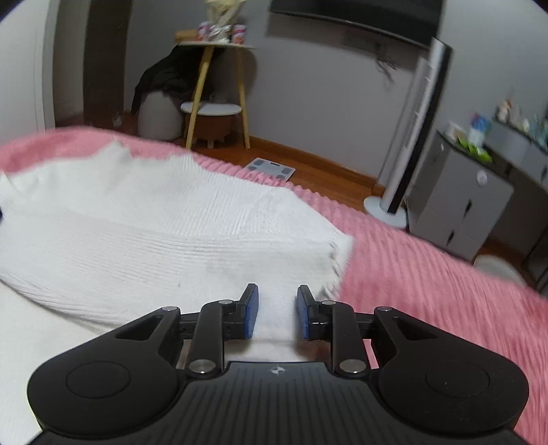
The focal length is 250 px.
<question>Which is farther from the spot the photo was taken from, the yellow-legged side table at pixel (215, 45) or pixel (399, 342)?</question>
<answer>the yellow-legged side table at pixel (215, 45)</answer>
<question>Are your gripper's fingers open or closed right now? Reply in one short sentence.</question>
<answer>The gripper is open, with a gap between its fingers.</answer>
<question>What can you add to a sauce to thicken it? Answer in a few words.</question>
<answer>A cornstarch slurry</answer>
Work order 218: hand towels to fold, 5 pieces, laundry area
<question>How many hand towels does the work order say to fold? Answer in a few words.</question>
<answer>5 pieces</answer>
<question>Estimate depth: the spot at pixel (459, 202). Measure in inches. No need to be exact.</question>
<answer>about 36 in</answer>
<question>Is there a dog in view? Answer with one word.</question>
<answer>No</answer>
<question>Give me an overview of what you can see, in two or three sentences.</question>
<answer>A white cloth lies across a reddish-pink surface, with black gripper fingers in front of it. Behind it are a wooden floor, a grey wall-like panel and a small table with yellow legs. A dark counter with blurry items on top is at the right.</answer>
